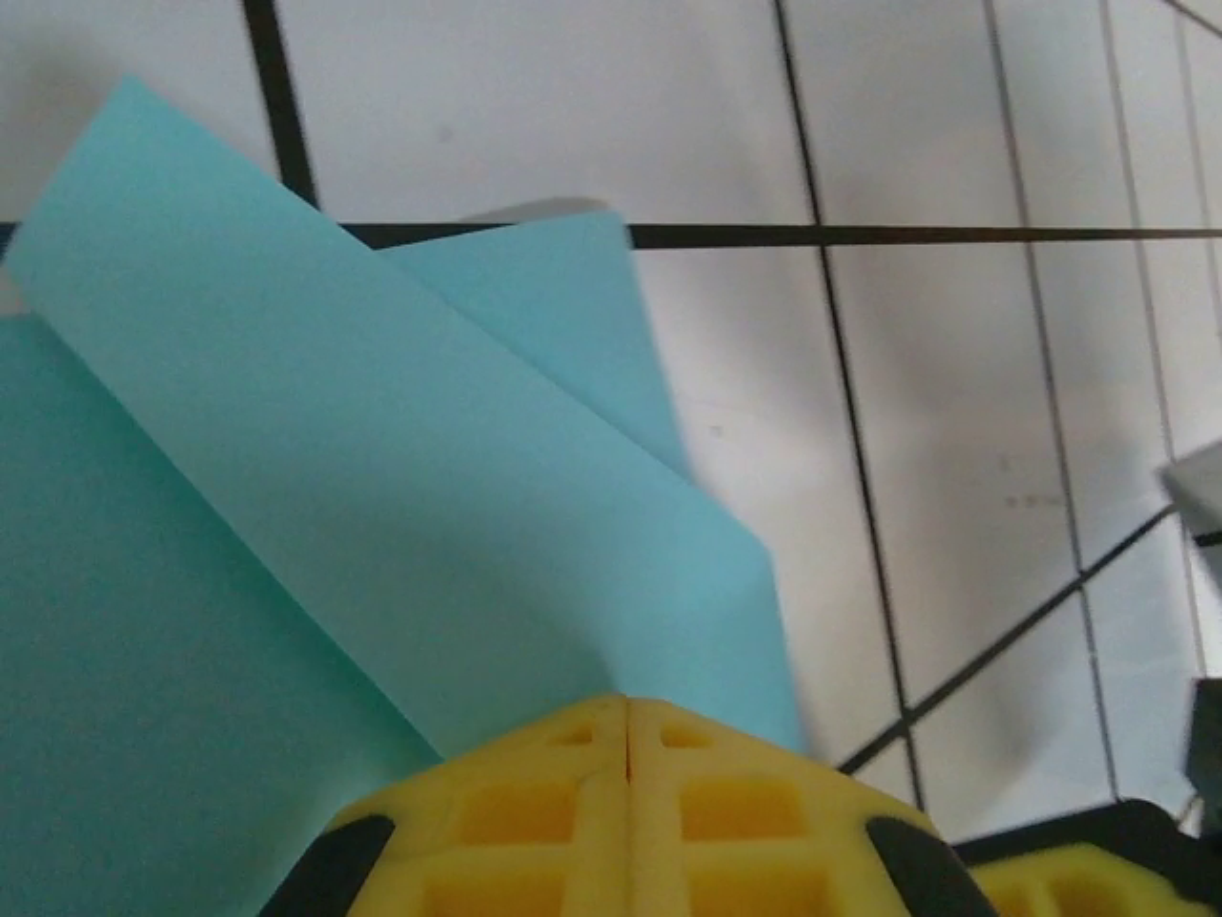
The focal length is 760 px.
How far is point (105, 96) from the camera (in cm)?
7.4
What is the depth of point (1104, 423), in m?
0.237
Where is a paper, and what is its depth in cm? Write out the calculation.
Pixel: (499, 554)
Edge pixels: (311, 616), (508, 353)
Size in pixels = √((508 - 311)² + (616 - 353)²) = 329 px
Actual size ≈ 3.7 cm
Distance = focal length × actual size / size in pixels = 760 × 3.7 / 329 = 8.5 cm
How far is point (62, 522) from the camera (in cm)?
6.9
